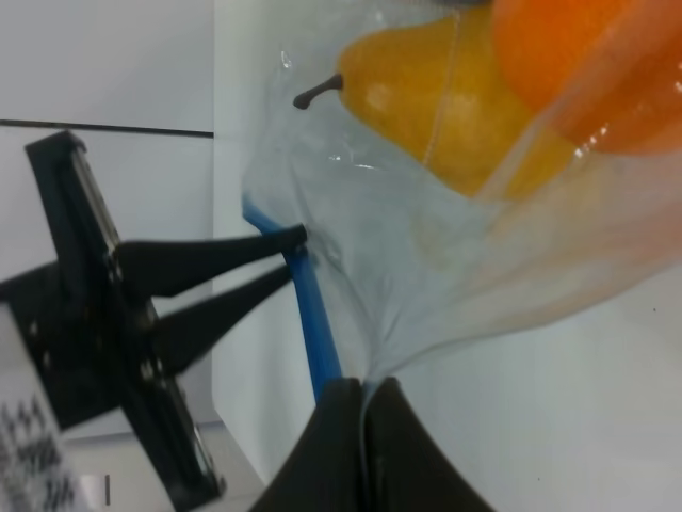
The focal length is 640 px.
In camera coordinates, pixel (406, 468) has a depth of 3.4 inches.
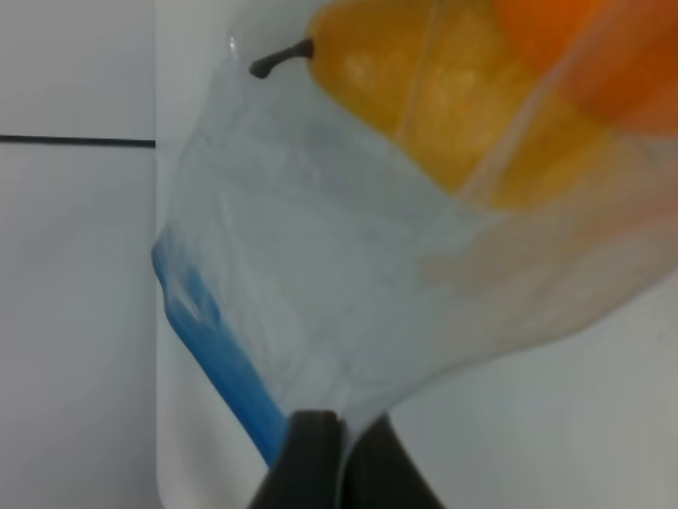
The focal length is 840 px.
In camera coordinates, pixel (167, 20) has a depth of 26.0 inches.
